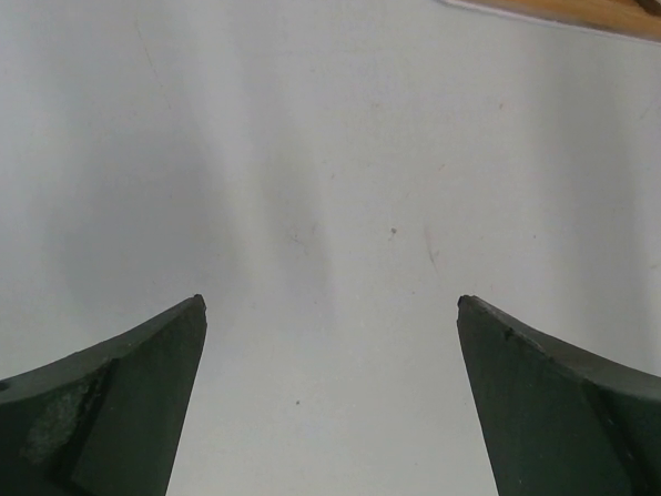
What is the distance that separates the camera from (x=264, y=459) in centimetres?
27.5

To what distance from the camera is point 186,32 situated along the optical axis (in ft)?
0.852

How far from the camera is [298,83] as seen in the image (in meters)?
0.281

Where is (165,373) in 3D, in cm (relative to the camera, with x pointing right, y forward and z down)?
(-4.4, 11.5, 3.4)

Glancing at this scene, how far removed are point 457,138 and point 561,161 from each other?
0.334 ft

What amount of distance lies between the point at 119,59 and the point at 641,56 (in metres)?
0.424

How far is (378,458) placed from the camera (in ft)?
0.986

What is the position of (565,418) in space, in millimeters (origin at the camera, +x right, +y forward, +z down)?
(44, 80, 32)

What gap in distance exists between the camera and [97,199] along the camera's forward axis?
24.4 cm

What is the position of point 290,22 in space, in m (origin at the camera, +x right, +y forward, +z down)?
(-0.026, 0.279, -0.145)

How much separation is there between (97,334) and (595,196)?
38.8 cm

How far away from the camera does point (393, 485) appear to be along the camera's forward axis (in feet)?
0.998

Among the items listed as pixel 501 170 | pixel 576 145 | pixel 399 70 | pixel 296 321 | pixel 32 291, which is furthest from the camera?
pixel 576 145

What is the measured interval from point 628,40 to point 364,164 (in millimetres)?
281

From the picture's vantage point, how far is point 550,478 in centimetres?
8.6

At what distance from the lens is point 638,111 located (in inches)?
14.98

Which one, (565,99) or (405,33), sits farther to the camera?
(565,99)

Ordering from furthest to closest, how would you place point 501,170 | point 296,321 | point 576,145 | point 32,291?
point 576,145 > point 501,170 > point 296,321 > point 32,291

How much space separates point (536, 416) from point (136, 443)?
0.090 m

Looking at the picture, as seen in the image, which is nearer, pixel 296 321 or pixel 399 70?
pixel 296 321

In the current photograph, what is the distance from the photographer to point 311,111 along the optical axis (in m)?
0.284

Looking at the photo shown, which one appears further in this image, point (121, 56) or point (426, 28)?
point (426, 28)

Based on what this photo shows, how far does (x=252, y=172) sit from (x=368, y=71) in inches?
4.25
